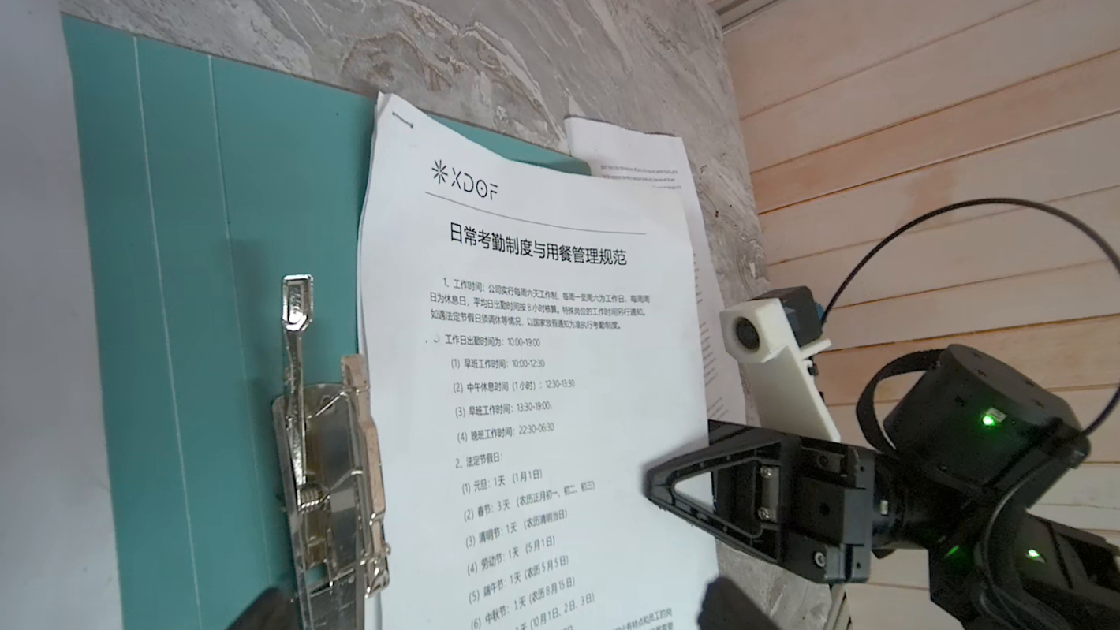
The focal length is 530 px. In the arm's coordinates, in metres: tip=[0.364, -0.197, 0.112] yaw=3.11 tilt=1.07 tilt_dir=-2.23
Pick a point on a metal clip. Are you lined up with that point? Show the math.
Metal clip: at (325, 430)
Spot straight below the gripper: (249, 568)
Gap right in the image ≈ 0.013 m
Gap up in the image ≈ 0.037 m
Image right, in the arm's axes = (cos(yaw), sin(yaw)) = (cos(3.11), sin(3.11)) = (-1.000, 0.032)
Image up, in the arm's axes = (-sin(yaw), cos(yaw)) = (-0.032, -1.000)
Move = gap right · image right + gap up · image up = 0.013 · (-1.000, 0.032) + 0.037 · (-0.032, -1.000) = (-0.014, -0.037) m
New position = tip + move = (0.364, -0.197) + (-0.014, -0.037) = (0.350, -0.234) m
Length of the move = √((-0.014)² + (-0.037)²) = 0.040 m
Lined up (within 0.02 m)? 0.040 ≥ 0.02, so no
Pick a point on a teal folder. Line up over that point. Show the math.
Teal folder: at (225, 150)
Spot straight below the gripper: (249, 568)
Gap right in the image ≈ -0.027 m
Gap up in the image ≈ 0.118 m
Image right, in the arm's axes = (cos(yaw), sin(yaw)) = (cos(3.11), sin(3.11)) = (-1.000, 0.032)
Image up, in the arm's axes = (-sin(yaw), cos(yaw)) = (-0.032, -1.000)
Move = gap right · image right + gap up · image up = -0.027 · (-1.000, 0.032) + 0.118 · (-0.032, -1.000) = (0.023, -0.119) m
New position = tip + move = (0.364, -0.197) + (0.023, -0.119) = (0.387, -0.316) m
Length of the move = √(0.023² + (-0.119)²) = 0.121 m
Lined up before moving (within 0.02 m)? 0.121 ≥ 0.02, so no
